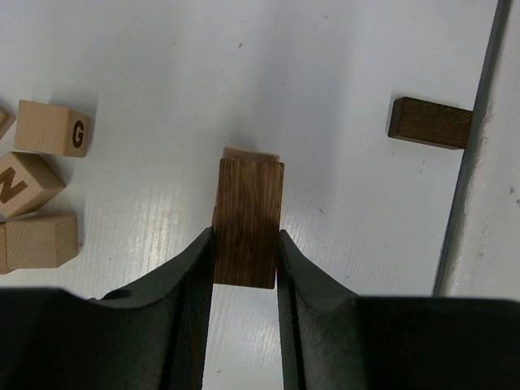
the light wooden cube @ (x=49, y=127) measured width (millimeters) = 29
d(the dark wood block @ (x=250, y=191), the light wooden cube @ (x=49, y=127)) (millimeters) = 138
